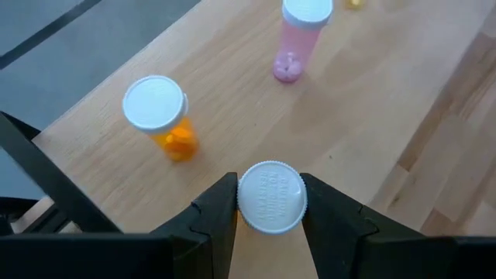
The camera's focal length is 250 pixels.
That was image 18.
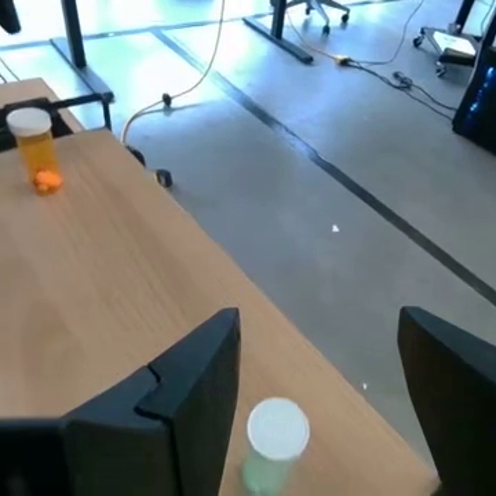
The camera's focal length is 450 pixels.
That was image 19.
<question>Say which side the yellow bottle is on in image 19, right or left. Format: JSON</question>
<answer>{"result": "left"}</answer>
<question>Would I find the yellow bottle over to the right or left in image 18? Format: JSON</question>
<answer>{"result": "left"}</answer>
